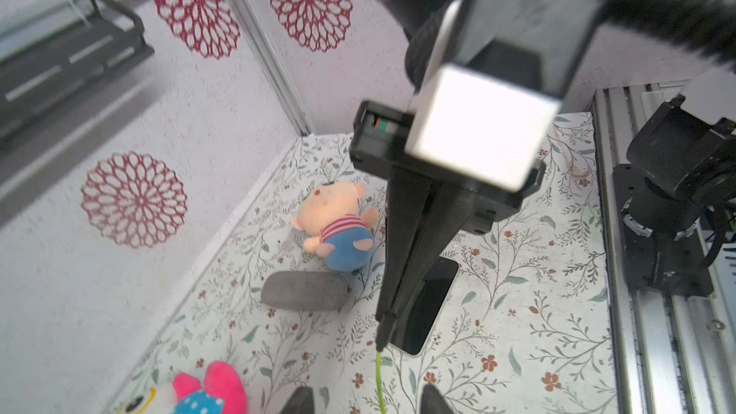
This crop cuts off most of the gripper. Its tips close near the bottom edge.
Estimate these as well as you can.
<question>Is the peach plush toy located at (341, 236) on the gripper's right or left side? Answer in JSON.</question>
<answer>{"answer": "left"}</answer>
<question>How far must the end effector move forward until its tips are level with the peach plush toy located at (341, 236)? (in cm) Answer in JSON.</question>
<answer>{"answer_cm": 33.4}</answer>
